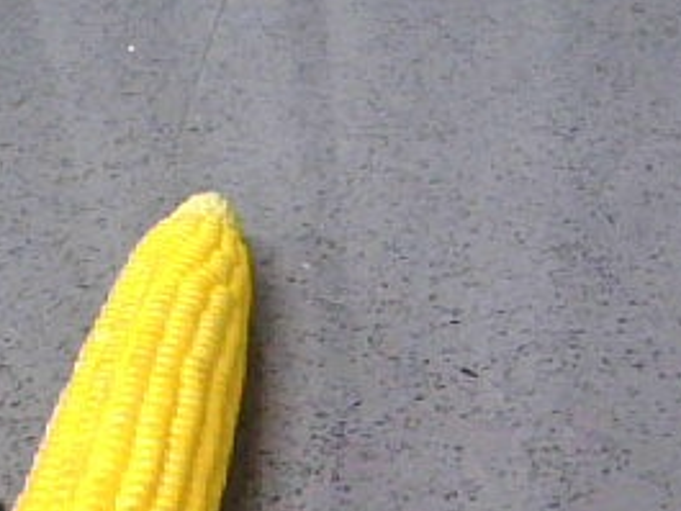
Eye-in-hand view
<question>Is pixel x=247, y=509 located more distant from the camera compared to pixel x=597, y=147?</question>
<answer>No.</answer>
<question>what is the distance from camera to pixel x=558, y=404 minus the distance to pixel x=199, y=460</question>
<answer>It's 5.5 cm deeper.</answer>
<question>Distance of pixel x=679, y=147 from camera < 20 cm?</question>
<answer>No.</answer>
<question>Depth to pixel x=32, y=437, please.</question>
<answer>Depth: 39.7 cm.</answer>
